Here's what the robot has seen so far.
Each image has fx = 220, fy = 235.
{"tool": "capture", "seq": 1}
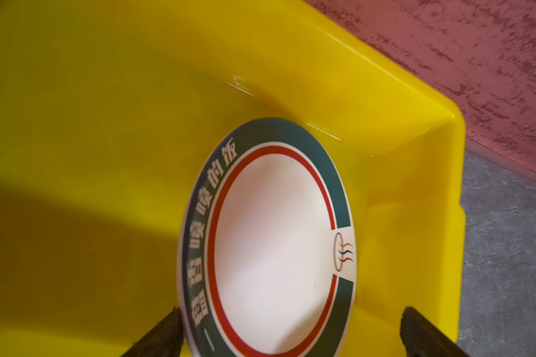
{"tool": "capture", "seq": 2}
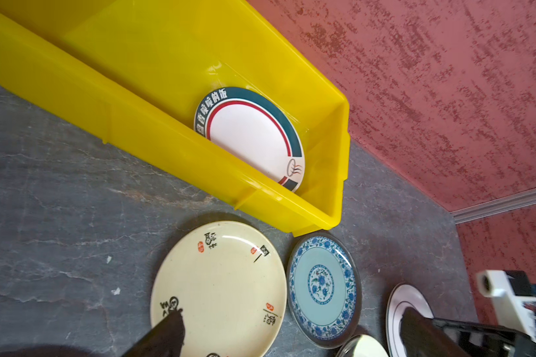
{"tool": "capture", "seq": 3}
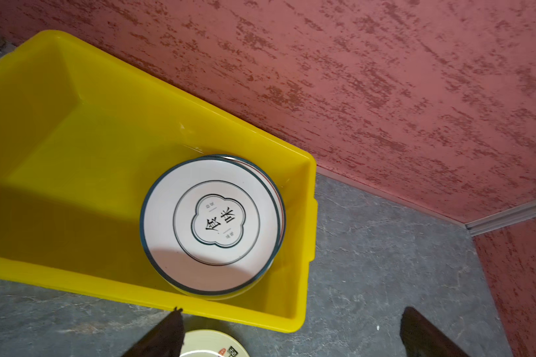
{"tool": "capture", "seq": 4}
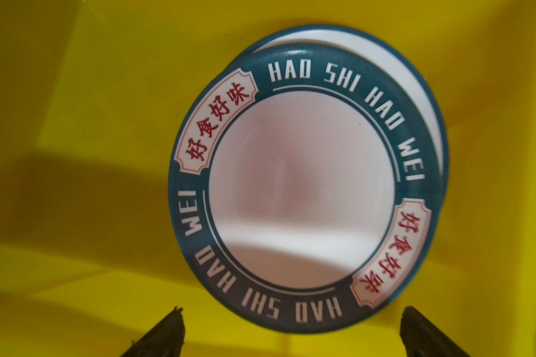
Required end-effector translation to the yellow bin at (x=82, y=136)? Looks like 0.183 m to the left, 0.044 m up and 0.137 m forward.
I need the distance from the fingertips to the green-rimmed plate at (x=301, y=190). I estimate 0.088 m.
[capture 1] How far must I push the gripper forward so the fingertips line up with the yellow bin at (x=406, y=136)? It's 0.146 m.
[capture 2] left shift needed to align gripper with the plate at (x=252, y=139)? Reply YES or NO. YES
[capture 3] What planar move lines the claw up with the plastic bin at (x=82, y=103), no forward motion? Move 0.300 m to the left and 0.057 m up to align with the plastic bin at (x=82, y=103).
